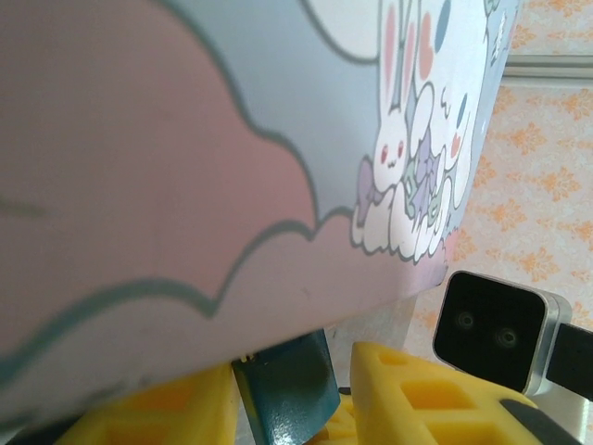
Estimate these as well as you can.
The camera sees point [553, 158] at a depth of 61.8 centimeters.
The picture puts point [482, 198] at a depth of 65.5 centimeters.
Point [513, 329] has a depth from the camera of 14.2 centimeters.
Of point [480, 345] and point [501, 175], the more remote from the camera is point [501, 175].
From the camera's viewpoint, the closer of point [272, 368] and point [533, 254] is point [272, 368].
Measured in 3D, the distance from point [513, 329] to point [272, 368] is 11.1 centimeters.
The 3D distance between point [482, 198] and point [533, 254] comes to 12.4 centimeters.
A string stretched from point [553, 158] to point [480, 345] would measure 61.9 centimeters.
